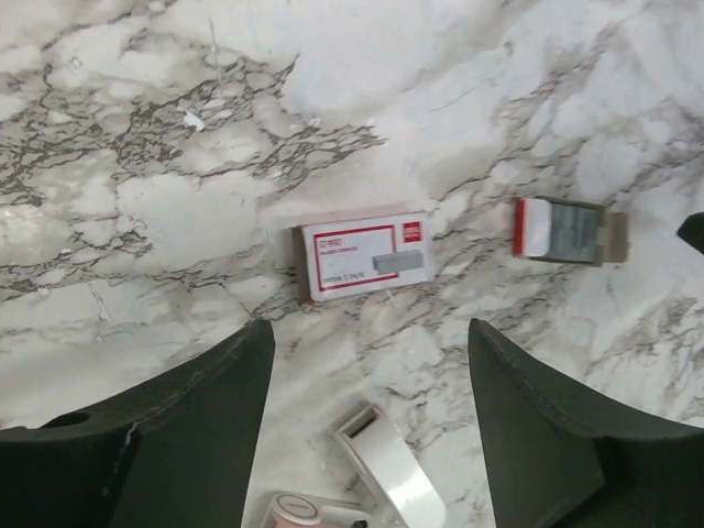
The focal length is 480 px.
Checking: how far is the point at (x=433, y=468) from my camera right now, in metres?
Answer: About 0.277 metres from the camera.
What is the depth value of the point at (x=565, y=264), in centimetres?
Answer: 30.0 centimetres.
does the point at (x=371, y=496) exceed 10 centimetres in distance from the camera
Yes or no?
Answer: yes
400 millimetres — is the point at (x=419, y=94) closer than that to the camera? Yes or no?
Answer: yes
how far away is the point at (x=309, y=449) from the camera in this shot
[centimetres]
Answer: 24.5 centimetres from the camera.
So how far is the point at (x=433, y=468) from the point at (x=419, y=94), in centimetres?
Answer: Estimated: 21.4 centimetres.
